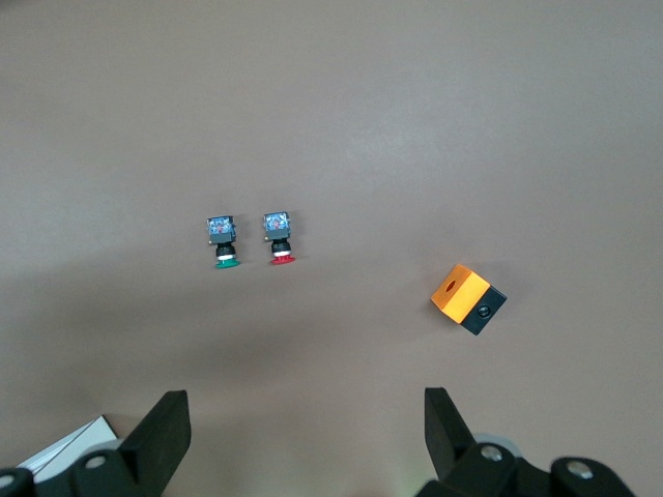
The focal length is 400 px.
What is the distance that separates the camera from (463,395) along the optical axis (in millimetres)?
675

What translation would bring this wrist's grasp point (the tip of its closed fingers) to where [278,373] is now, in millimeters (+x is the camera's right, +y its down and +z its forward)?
(-83, 148, 510)

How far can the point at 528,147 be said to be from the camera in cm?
61.5

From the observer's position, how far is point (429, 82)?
0.603 m

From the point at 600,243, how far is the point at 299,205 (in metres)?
0.482

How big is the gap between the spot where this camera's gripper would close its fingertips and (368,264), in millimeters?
487

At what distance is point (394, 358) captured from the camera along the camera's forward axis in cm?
66.8

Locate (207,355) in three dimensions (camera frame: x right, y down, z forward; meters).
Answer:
(-0.212, 0.177, 0.671)

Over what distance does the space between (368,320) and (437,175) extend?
25.7cm

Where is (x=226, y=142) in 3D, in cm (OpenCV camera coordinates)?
(-16.7, -16.8, 62.2)

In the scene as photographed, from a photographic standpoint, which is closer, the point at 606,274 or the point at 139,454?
the point at 139,454

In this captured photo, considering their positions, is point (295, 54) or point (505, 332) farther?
point (505, 332)

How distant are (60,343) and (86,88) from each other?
1.376 feet

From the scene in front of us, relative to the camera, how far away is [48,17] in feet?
1.966

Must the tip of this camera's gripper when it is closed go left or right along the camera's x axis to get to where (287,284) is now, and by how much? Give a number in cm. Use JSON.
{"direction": "left", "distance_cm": 6.4}

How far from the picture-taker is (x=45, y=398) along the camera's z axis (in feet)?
2.247

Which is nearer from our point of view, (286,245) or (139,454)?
(139,454)

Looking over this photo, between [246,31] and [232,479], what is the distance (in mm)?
745

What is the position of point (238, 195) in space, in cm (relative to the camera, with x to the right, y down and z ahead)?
(-15.0, -8.7, 63.3)

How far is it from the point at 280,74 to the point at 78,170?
13.98 inches

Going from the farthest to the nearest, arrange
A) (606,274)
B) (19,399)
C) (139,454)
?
1. (19,399)
2. (606,274)
3. (139,454)

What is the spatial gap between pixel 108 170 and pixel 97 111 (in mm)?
91

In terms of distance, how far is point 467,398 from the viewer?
0.676 m

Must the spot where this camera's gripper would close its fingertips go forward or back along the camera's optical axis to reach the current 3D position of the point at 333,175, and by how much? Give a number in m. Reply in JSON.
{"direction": "forward", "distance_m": 0.462}

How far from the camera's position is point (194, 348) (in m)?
0.670

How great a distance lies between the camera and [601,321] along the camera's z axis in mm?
652

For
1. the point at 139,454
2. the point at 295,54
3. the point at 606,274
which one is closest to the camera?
the point at 139,454
